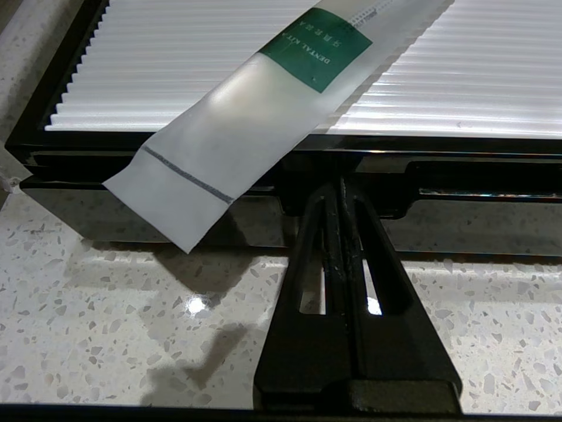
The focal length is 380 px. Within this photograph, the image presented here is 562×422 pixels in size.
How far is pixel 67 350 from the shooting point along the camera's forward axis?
15.6 cm

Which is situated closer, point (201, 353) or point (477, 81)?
point (477, 81)

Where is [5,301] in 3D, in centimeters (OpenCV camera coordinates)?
(-11.7, 3.9, 16.9)

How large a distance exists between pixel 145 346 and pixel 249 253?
0.056 metres

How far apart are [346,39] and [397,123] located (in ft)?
0.102

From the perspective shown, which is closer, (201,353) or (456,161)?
(456,161)

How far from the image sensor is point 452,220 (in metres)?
0.129

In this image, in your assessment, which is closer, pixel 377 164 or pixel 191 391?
pixel 377 164

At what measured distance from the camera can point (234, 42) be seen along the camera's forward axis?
13.8 cm

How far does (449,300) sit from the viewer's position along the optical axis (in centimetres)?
15.4

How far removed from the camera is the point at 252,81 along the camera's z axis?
0.115 metres

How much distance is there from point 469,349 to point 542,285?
0.149 feet

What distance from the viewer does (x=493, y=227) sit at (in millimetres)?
130

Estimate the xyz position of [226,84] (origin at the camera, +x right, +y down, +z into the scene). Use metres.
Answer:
(-0.016, -0.038, 0.116)

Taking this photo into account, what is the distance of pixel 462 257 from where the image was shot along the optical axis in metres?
0.162

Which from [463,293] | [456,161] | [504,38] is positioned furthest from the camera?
[463,293]

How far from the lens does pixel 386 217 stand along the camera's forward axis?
5.07 inches

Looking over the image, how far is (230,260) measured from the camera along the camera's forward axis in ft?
0.559

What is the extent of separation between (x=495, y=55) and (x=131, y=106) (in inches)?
4.96

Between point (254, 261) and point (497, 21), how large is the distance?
13.6 centimetres

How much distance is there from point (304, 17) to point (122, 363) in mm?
144

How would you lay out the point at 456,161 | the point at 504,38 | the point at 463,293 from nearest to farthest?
the point at 456,161, the point at 504,38, the point at 463,293

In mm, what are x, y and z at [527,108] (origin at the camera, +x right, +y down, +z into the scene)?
(80, -33, 117)
